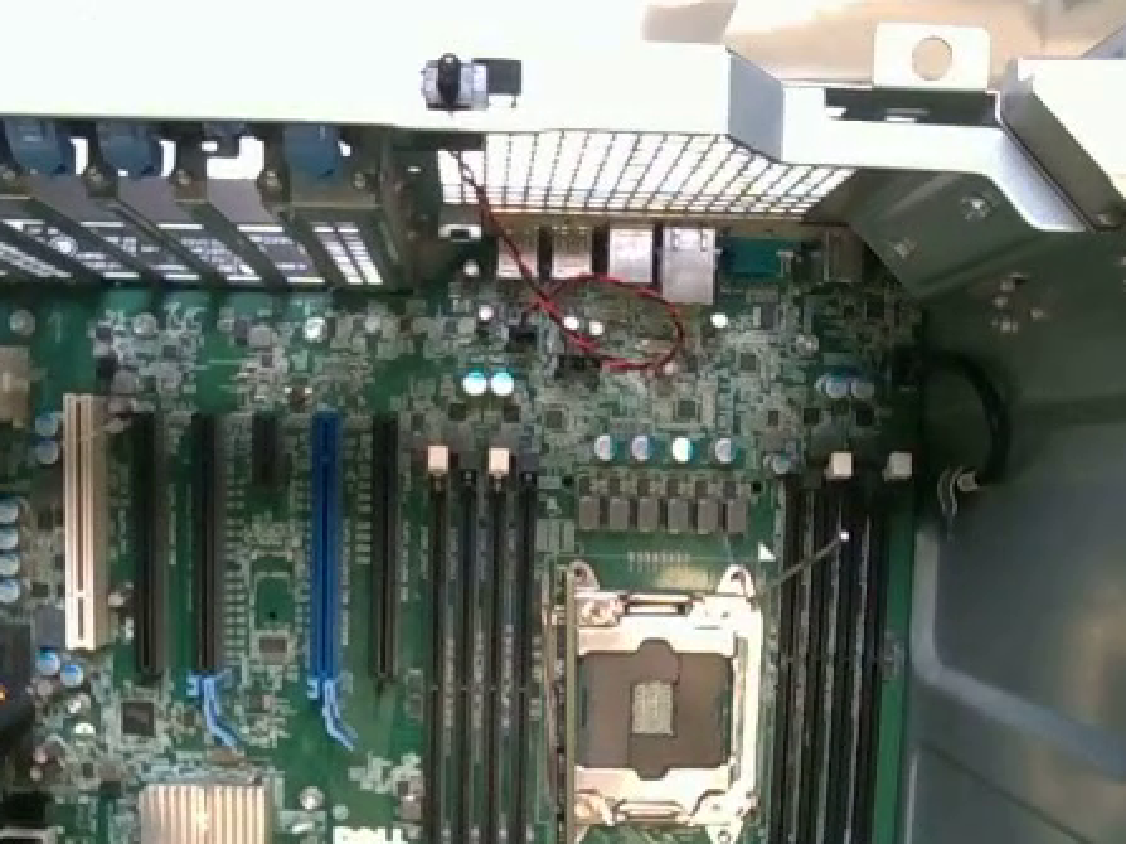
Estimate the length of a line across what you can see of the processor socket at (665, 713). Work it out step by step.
Real size ~ 8.4 cm
Endpoints: (662, 825), (670, 594)
Apparent size = sqrt((670 - 662)**2 + (825 - 594)**2) = 231 px
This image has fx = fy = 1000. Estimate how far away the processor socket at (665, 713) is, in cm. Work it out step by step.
Depth = focal length * real size / apparent size = 1000 * 8.4 / 231 = 36.4 cm
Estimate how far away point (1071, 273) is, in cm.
24.1
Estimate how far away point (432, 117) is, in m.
0.19
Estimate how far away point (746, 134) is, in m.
0.20
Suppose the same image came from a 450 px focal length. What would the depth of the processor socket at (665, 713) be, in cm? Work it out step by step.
Depth = focal length * real size / apparent size = 450 * 8.4 / 231 = 16.4 cm
